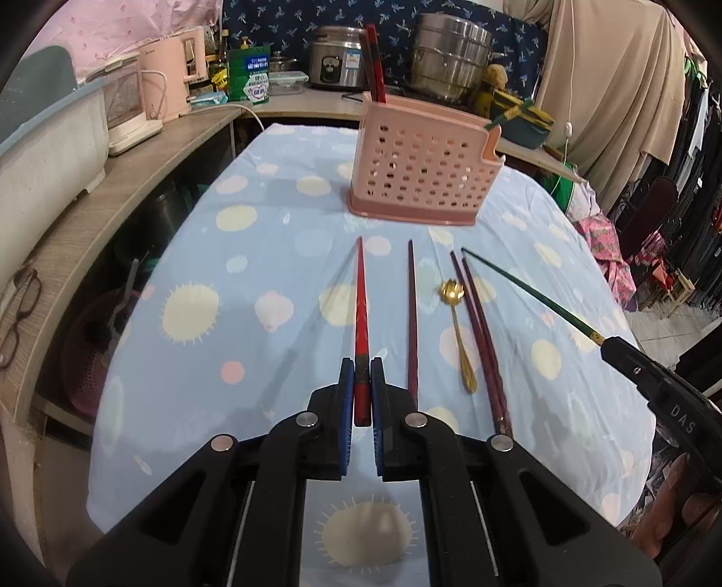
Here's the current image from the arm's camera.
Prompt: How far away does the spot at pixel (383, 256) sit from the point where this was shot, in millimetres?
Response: About 300 millimetres.

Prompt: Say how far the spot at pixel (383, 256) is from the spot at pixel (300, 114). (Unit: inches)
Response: It's about 21.2 inches.

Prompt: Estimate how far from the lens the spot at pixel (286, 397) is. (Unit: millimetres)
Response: It's 192 millimetres away.

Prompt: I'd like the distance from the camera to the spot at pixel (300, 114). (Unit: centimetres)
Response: I'd estimate 59.3 centimetres.

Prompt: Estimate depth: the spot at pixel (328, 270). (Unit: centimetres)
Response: It's 27.5 centimetres away.

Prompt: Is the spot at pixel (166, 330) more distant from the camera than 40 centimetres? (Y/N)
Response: N

